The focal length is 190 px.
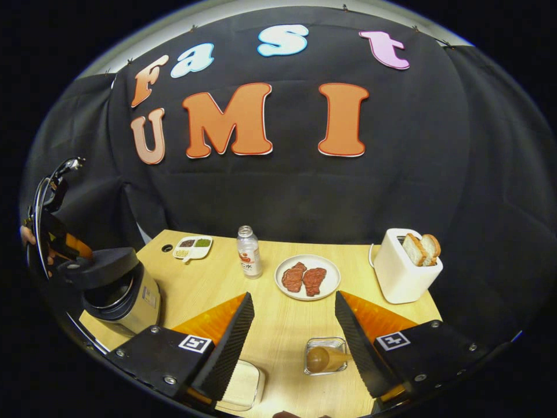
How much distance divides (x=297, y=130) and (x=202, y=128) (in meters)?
0.35

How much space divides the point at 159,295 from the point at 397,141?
91.9cm

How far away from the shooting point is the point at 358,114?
486 millimetres

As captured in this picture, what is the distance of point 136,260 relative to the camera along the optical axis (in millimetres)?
361

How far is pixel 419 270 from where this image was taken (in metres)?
0.31

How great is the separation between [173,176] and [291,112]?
57.0 cm

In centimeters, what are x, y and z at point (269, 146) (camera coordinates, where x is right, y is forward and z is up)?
(-3.3, 59.5, 23.8)

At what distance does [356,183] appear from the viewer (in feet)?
1.98

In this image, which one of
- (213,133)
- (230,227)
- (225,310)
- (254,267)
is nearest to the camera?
(225,310)

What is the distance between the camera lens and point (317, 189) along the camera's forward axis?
64.1 cm

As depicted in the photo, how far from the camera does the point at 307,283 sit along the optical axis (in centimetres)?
49.3

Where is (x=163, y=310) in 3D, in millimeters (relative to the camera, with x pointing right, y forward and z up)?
(-340, 382, -328)

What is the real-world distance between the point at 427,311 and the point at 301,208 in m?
0.60

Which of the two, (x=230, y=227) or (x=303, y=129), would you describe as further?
(x=230, y=227)

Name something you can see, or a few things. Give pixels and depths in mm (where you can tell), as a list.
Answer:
- white divided dish (192, 246): 687 mm
- wooden table (278, 331): 353 mm
- small bottle (249, 252): 489 mm
- rice cooker (136, 302)
- clear chopstick holder (325, 355)

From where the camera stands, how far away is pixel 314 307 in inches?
16.52

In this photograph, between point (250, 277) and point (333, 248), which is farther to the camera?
point (333, 248)

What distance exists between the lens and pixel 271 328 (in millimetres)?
362
